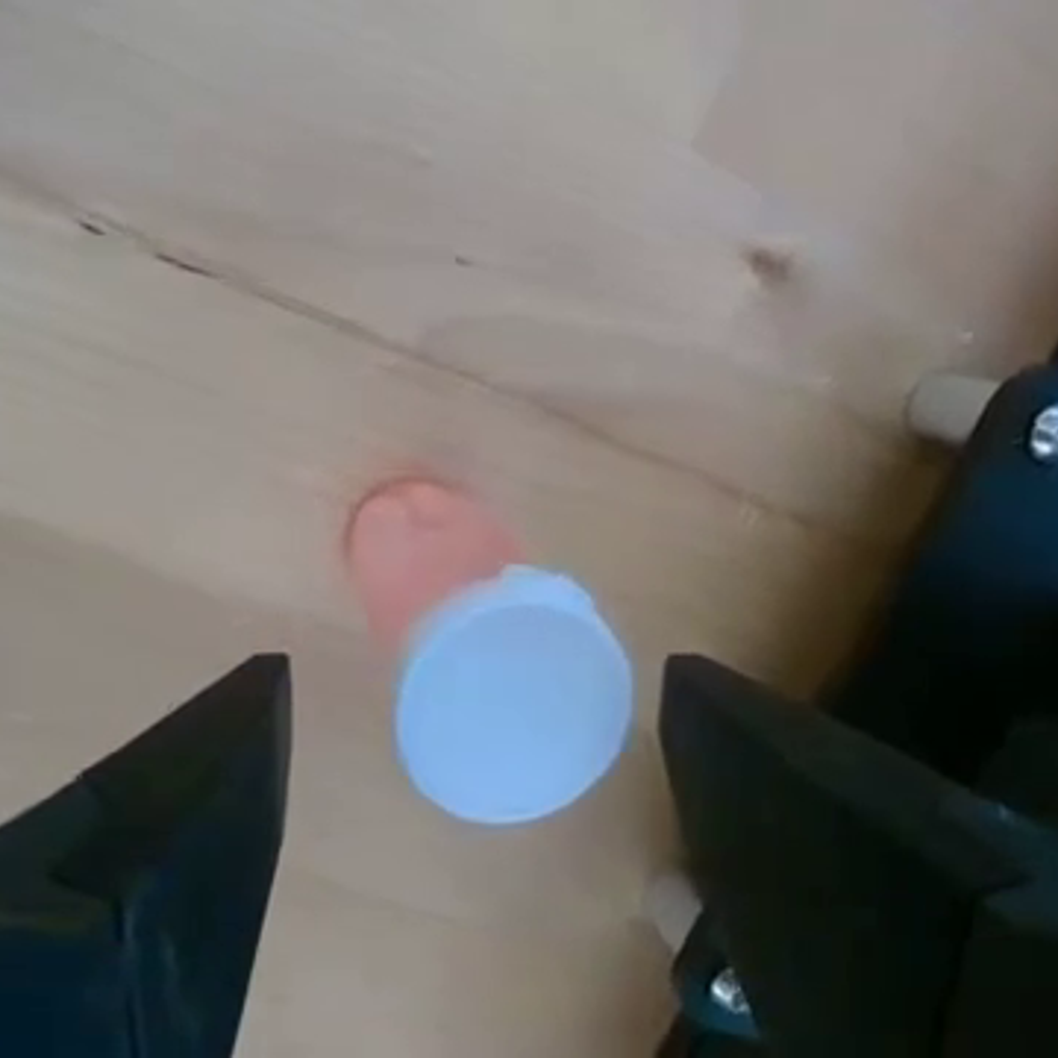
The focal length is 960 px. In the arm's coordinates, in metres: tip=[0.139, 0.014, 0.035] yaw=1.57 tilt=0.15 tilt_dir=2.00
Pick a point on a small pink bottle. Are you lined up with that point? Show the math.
Small pink bottle: at (492, 683)
Spot straight below the gripper: (500, 685)
Gap right in the picture ≈ -0.003 m
Gap up in the picture ≈ 0.004 m
Picture right, in the arm's axes = (cos(yaw), sin(yaw)) = (cos(1.57), sin(1.57)) = (0.001, 1.000)
Picture up, in the arm's axes = (-sin(yaw), cos(yaw)) = (-1.000, 0.001)
Move = gap right · picture right + gap up · picture up = -0.003 · (0.001, 1.000) + 0.004 · (-1.000, 0.001) = (-0.004, -0.003) m
New position = tip + move = (0.139, 0.014) + (-0.004, -0.003) = (0.135, 0.011) m
Length of the move = √((-0.004)² + (-0.003)²) = 0.005 m
Lined up (within 0.02 m)? 0.005 < 0.02, so yes
